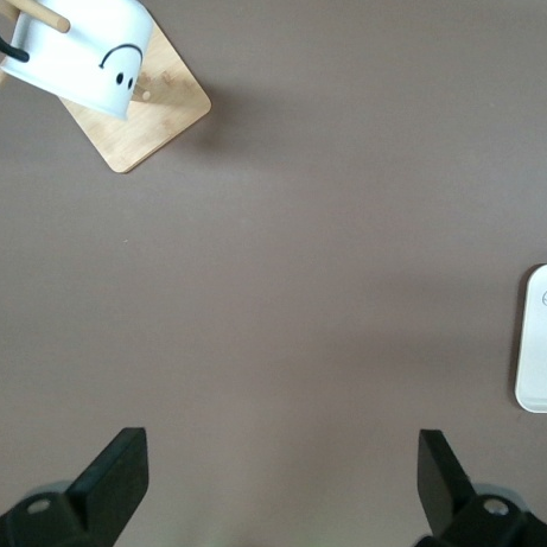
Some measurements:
Input: In gripper-forward terms, how far away is the cup from the tips?
1) 18.4 centimetres
2) 8.4 centimetres
3) 3.9 centimetres
Output: 1
Input: Left/right offset of the cup with respect to the end effector?
1) 15.2 centimetres to the right
2) 15.2 centimetres to the left
Output: 2
Input: how far is the cup off the gripper line vertically in the hand cam
1) 20.3 centimetres down
2) 20.3 centimetres up
Output: 2
